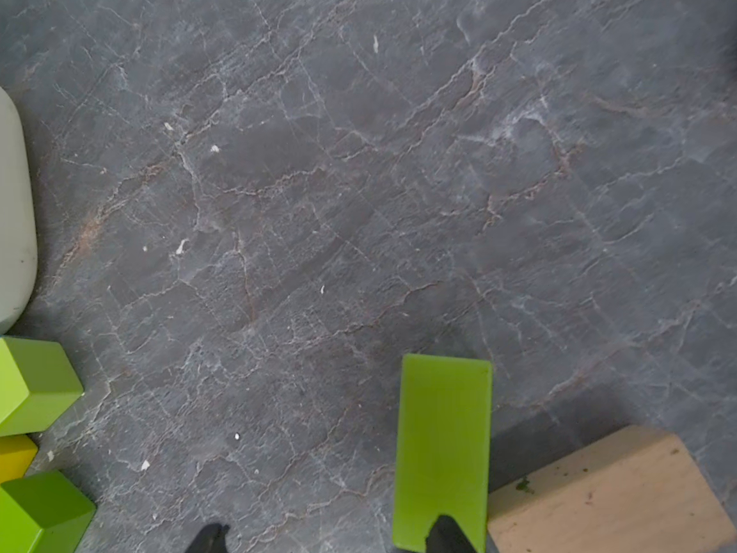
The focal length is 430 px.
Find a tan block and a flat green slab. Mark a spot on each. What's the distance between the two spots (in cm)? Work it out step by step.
Tan block: at (602, 518), depth ≈ 12.6 cm
Flat green slab: at (443, 447), depth ≈ 13.9 cm
Offset in the image plane ≈ 4.6 cm
Depth offset = 13.9 − 12.6 = 1.3 cm
Straight-line distance = √(offset in the image plane² + depth offset²) = √(4.6² + 1.3²) = 4.8 cm
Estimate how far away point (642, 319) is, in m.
0.16
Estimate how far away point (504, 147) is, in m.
0.18
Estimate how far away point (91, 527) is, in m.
0.20
